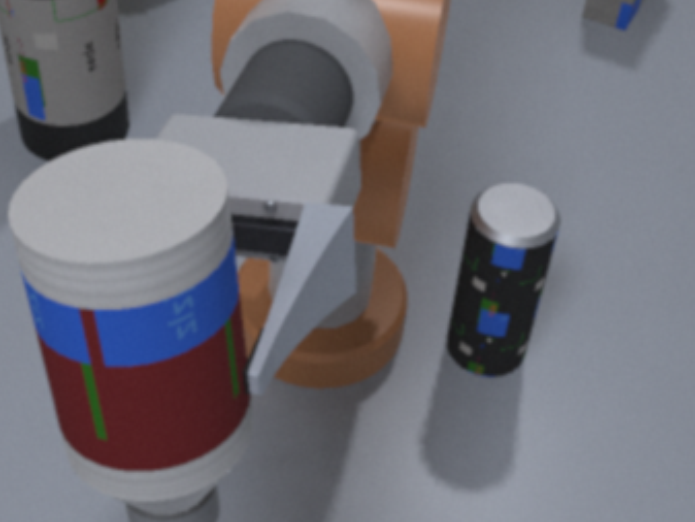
Which is farther away in this picture, pixel (149,331) or pixel (143,116)? Answer in JSON.
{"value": "pixel (143,116)"}
Estimate depth: the can at (502,277). In centimetres, please. No need to be exact. Answer in JSON.
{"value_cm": 70}
Does pixel (182,351) fall at a range of less than 50 centimetres from the camera? Answer in JSON.
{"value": true}
